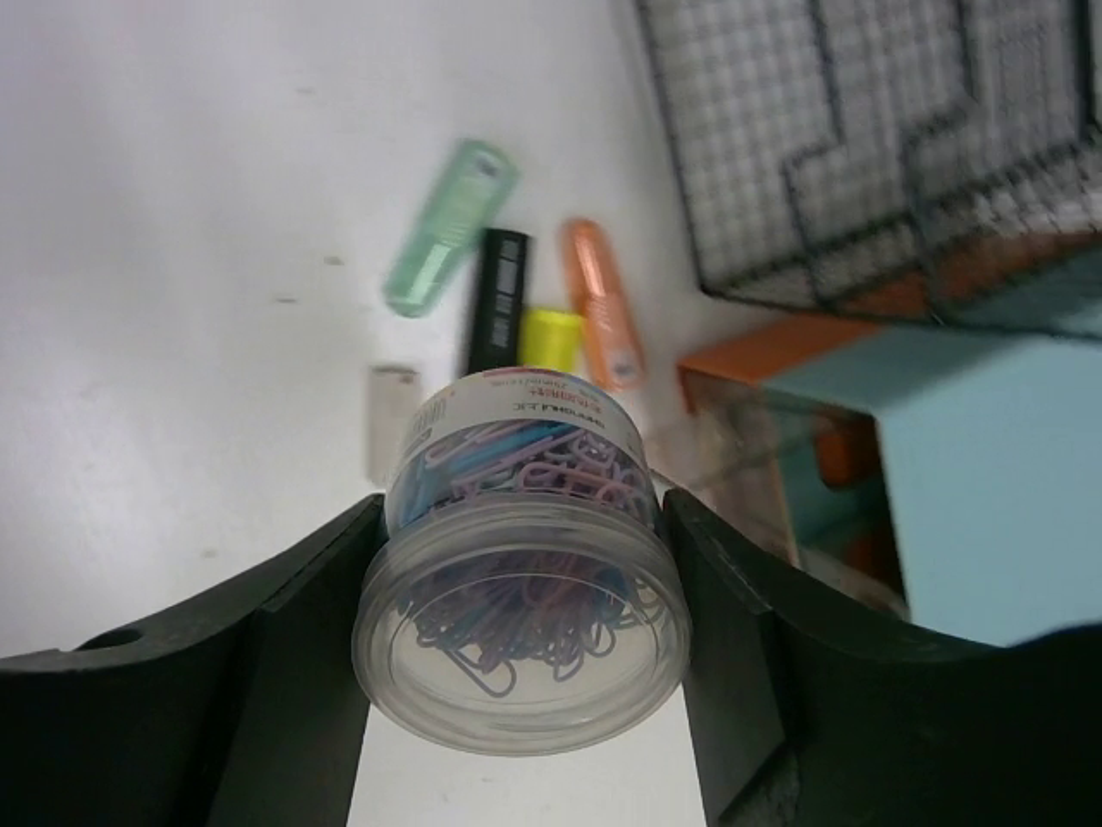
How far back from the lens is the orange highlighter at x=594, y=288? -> Roughly 32.9 centimetres.
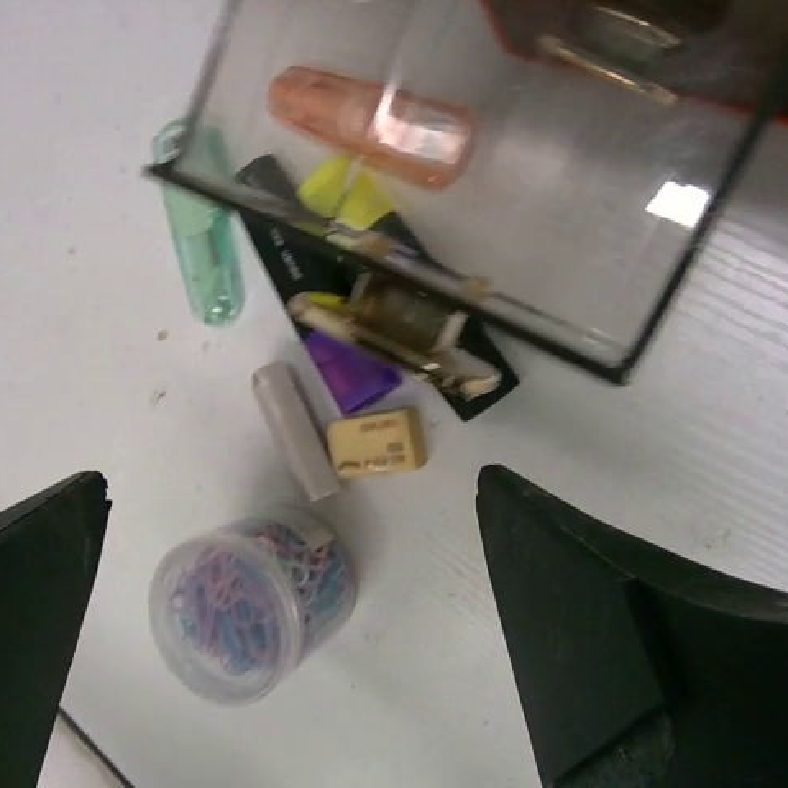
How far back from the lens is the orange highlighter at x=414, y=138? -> Roughly 21.6 centimetres.
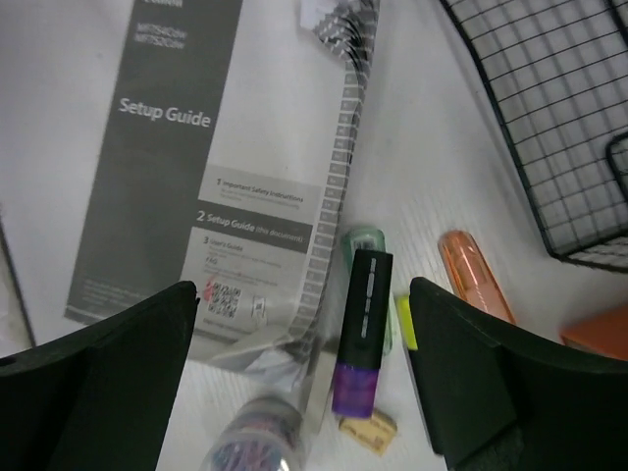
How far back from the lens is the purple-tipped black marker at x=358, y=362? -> Roughly 23.9 centimetres.
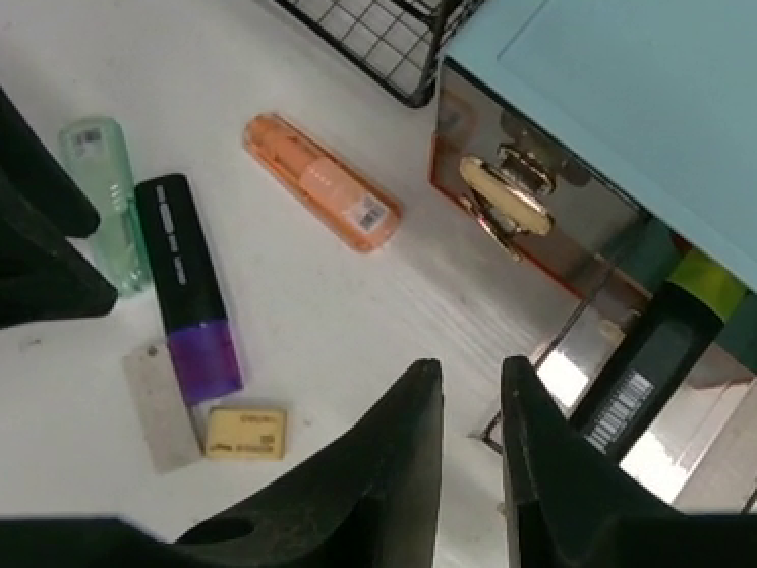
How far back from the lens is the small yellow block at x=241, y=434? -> Roughly 34.9 centimetres.
